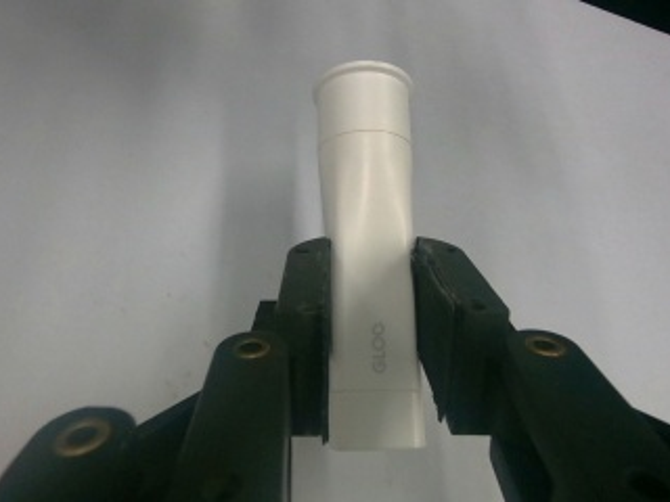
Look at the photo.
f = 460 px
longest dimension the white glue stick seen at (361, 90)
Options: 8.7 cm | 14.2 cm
8.7 cm
